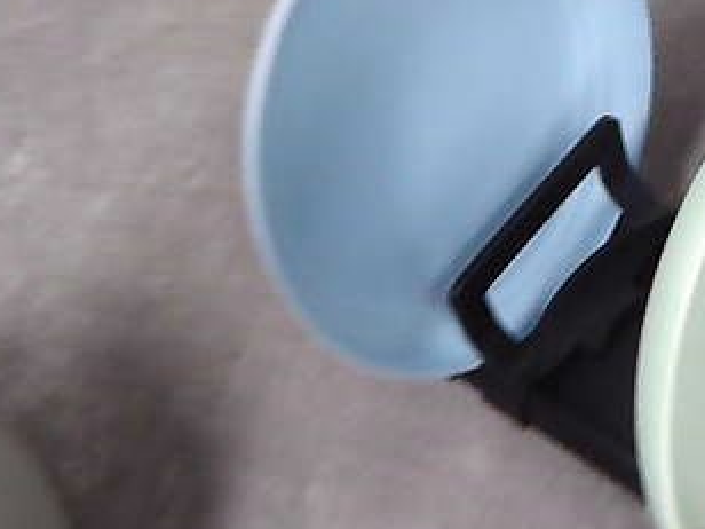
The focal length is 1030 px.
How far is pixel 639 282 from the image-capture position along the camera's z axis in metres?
0.45

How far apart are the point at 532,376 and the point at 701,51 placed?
212 millimetres

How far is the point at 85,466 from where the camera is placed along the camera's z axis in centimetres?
50.9

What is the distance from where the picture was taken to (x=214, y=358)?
52.2 centimetres

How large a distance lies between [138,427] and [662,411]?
31.3cm

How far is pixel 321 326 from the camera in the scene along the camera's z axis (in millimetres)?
391

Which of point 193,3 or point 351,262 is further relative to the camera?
point 193,3

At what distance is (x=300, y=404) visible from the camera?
490 mm

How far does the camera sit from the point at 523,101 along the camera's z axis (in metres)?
0.45

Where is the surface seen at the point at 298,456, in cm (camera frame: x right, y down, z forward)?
(-2.5, 8.9, 47.3)

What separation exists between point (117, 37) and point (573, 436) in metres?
0.44

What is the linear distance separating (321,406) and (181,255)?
0.14 m

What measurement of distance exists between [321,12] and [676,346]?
177 millimetres

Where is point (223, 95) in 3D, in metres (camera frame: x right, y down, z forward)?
(-0.078, -0.102, 0.639)

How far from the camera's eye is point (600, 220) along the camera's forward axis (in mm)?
461

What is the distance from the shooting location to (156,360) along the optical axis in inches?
21.01

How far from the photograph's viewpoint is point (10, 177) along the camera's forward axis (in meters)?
0.66

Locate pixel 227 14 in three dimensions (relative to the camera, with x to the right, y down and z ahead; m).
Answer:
(-0.080, -0.160, 0.683)

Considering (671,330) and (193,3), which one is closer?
(671,330)

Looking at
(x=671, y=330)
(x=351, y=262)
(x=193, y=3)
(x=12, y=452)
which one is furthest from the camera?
(x=193, y=3)

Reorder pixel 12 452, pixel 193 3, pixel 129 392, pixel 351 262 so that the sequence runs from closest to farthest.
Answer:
pixel 351 262 → pixel 12 452 → pixel 129 392 → pixel 193 3

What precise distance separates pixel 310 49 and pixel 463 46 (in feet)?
0.27
